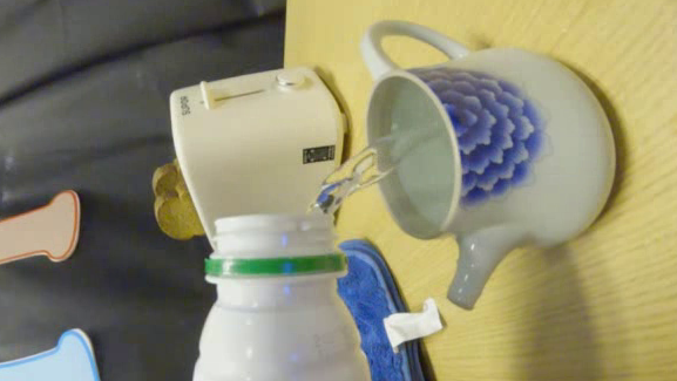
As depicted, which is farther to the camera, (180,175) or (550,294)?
(180,175)

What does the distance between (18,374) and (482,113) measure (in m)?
0.621

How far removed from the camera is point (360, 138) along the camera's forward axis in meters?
0.325

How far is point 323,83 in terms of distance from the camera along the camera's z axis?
34.5cm

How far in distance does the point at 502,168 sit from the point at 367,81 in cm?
21.3

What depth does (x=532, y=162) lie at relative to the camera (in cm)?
9.3

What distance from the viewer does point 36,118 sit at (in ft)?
1.398

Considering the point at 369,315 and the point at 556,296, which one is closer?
the point at 556,296

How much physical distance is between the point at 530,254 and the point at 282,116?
233 mm

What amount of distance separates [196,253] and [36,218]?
0.292 meters

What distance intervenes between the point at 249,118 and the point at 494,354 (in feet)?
0.888

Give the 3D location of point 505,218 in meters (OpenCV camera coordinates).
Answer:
(0.048, 0.006, 0.100)

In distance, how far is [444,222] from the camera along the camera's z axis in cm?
10.2

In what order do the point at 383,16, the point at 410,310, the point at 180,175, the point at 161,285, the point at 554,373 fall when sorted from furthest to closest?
the point at 161,285 → the point at 180,175 → the point at 410,310 → the point at 383,16 → the point at 554,373

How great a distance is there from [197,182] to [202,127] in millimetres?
58

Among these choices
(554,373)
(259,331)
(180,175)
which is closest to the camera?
(259,331)

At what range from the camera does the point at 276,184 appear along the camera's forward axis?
0.357 m

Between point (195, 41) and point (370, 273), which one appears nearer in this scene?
point (370, 273)

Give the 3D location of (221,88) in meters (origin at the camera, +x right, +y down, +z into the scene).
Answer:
(-0.101, -0.111, 0.322)

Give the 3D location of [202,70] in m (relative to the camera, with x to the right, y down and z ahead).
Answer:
(-0.182, -0.206, 0.493)

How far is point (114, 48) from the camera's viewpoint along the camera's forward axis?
445mm

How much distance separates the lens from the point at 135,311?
0.421 metres

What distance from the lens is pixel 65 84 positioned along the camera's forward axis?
0.424 m
